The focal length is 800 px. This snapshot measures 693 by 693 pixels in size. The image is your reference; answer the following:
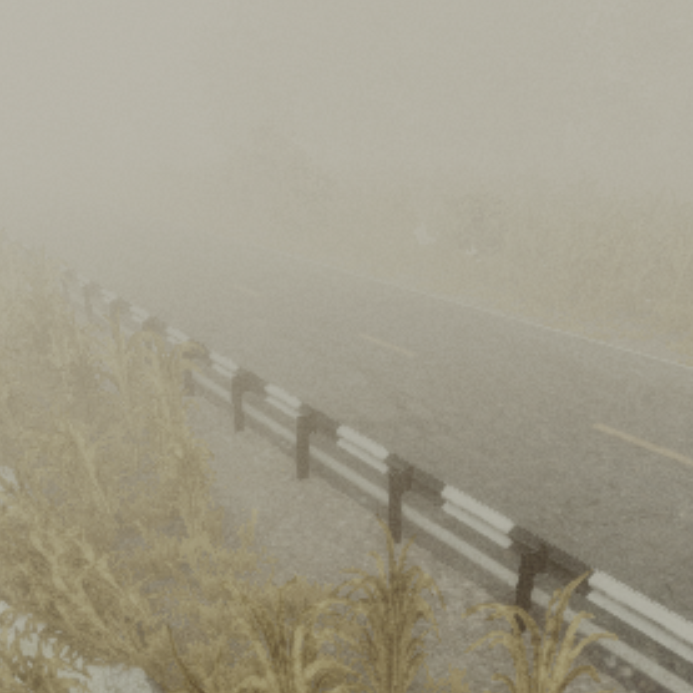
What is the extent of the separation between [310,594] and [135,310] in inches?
403

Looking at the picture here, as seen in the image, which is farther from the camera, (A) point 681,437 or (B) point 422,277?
(B) point 422,277

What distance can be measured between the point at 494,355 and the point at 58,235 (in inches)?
811

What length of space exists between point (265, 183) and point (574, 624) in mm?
30153

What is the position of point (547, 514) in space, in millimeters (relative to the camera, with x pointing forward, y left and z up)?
(9256, -2263, -1974)

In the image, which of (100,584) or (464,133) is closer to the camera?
(100,584)

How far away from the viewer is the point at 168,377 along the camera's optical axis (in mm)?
10773

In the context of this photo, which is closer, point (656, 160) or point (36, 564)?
point (36, 564)

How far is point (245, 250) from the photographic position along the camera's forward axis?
1040 inches

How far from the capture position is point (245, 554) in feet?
27.8

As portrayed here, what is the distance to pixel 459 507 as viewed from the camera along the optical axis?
818cm

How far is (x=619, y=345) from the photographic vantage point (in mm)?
16487

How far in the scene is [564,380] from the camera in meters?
13.7

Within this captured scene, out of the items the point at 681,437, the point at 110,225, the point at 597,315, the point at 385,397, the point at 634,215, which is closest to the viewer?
the point at 681,437

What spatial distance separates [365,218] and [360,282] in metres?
6.91

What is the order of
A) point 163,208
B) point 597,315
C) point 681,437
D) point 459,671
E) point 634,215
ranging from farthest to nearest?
1. point 163,208
2. point 634,215
3. point 597,315
4. point 681,437
5. point 459,671

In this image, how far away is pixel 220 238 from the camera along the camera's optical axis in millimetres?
29193

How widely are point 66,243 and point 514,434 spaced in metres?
21.5

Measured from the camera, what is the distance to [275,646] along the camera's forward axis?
4.98 m

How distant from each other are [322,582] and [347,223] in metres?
21.8

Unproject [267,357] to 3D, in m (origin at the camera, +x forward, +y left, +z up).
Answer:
(15.16, 1.53, -0.29)
